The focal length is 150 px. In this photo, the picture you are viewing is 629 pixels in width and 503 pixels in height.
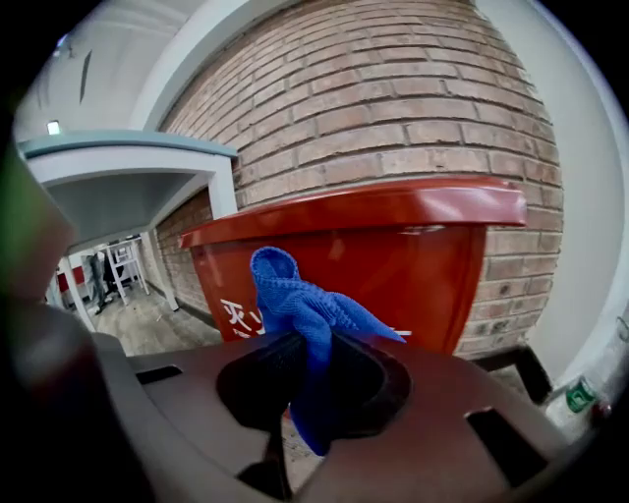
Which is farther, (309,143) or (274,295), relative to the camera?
(309,143)

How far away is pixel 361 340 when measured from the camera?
0.08m

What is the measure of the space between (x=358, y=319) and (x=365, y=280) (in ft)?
0.10

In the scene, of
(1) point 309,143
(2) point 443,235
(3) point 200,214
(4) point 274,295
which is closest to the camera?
(2) point 443,235

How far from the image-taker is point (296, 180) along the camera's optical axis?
336mm

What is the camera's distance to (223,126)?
373mm

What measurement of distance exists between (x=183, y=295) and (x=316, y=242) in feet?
4.23

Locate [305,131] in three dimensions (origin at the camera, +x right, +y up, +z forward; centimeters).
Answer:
(-2.9, 28.7, 29.5)

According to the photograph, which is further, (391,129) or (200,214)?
(200,214)

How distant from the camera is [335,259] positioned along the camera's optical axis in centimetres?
9.6

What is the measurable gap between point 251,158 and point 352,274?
0.45 m

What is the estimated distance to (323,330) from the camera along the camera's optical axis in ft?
0.29

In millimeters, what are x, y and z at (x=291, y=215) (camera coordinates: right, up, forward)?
(-17, 24, 94)

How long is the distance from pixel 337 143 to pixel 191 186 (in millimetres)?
505

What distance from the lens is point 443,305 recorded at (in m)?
0.08

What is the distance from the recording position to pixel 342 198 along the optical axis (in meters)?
0.08

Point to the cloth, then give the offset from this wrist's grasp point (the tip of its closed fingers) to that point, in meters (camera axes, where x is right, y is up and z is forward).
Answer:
[309,319], offset (0.002, 0.011, -0.019)

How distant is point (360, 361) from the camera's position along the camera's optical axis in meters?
0.07
